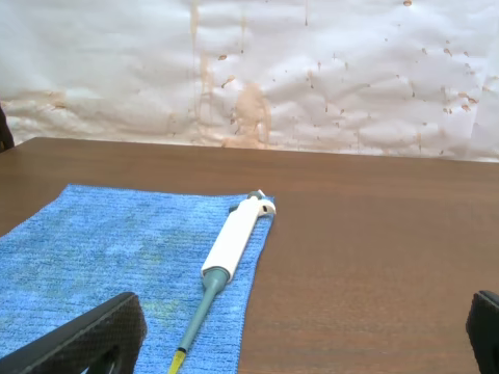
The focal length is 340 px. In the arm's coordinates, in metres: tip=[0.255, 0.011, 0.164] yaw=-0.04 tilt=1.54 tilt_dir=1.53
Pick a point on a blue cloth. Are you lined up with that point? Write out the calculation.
Blue cloth: at (113, 240)
Going straight down, the gripper lands: below the image
Gap right in the image ≈ -0.217 m
Gap up in the image ≈ 0.223 m
Image right, in the arm's axes = (cos(yaw), sin(yaw)) = (cos(-0.04), sin(-0.04)) = (0.999, -0.040)
Image up, in the arm's axes = (-sin(yaw), cos(yaw)) = (0.040, 0.999)
Move = gap right · image right + gap up · image up = -0.217 · (0.999, -0.040) + 0.223 · (0.040, 0.999) = (-0.208, 0.231) m
New position = tip + move = (0.255, 0.011) + (-0.208, 0.231) = (0.047, 0.242) m
Distance to move = √((-0.208)² + 0.231²) = 0.311 m
Lined up (within 0.02 m)? 0.311 ≥ 0.02, so no
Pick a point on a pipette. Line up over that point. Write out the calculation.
Pipette: at (222, 260)
Going straight down, the gripper lands: below the image
Gap right in the image ≈ -0.082 m
Gap up in the image ≈ 0.188 m
Image right, in the arm's axes = (cos(yaw), sin(yaw)) = (cos(-0.04), sin(-0.04)) = (0.999, -0.040)
Image up, in the arm's axes = (-sin(yaw), cos(yaw)) = (0.040, 0.999)
Move = gap right · image right + gap up · image up = -0.082 · (0.999, -0.040) + 0.188 · (0.040, 0.999) = (-0.074, 0.191) m
New position = tip + move = (0.255, 0.011) + (-0.074, 0.191) = (0.181, 0.202) m
Distance to move = √((-0.074)² + 0.191²) = 0.205 m
Already lined up (within 0.02 m)? 0.205 ≥ 0.02, so no
